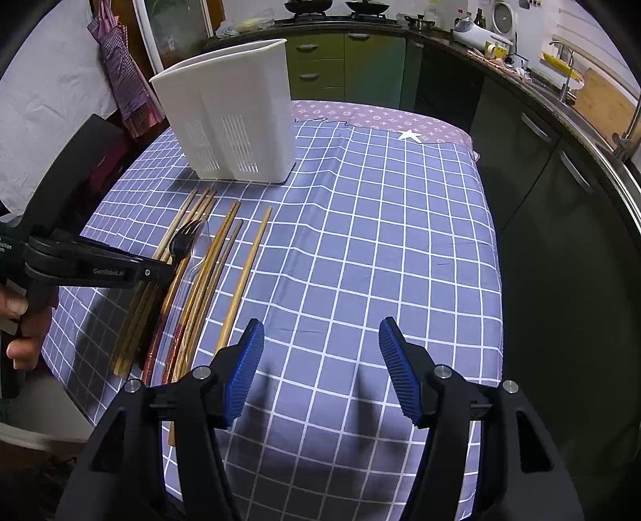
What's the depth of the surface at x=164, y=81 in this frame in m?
0.160 metres.
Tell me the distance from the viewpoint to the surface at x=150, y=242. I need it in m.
0.250 metres.
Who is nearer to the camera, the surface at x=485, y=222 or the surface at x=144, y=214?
The surface at x=485, y=222.
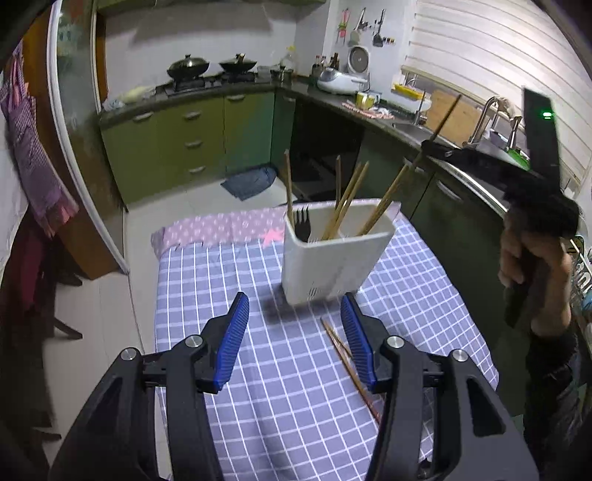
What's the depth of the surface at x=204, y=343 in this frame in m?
0.076 metres.
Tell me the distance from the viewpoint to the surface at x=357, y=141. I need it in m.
1.048 metres.
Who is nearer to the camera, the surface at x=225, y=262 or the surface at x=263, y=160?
The surface at x=225, y=262.
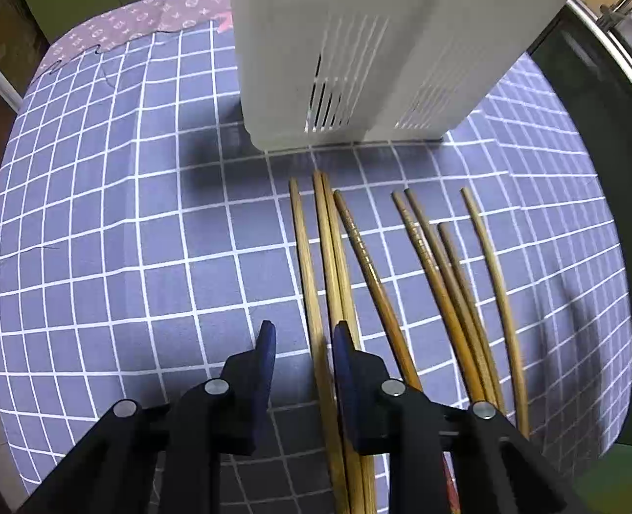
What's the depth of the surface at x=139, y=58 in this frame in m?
0.176 metres.
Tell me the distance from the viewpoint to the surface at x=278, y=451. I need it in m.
0.133 metres.
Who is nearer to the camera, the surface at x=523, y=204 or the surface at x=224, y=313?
The surface at x=224, y=313.
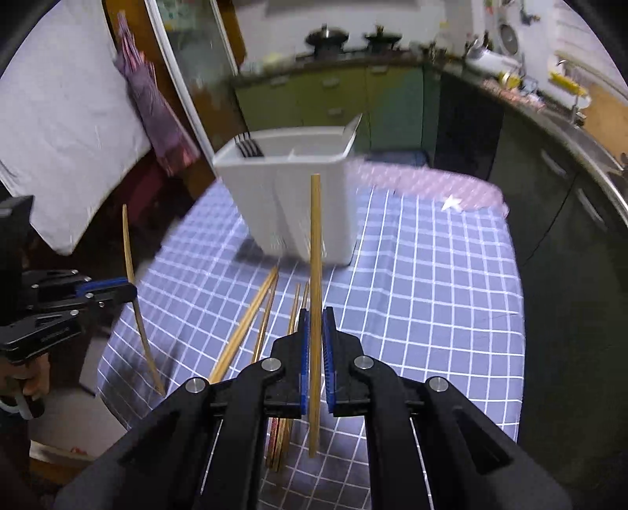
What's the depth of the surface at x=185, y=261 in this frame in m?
0.382 metres.
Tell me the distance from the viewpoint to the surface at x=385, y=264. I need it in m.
0.304 metres.
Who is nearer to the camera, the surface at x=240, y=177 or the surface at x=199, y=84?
The surface at x=240, y=177.
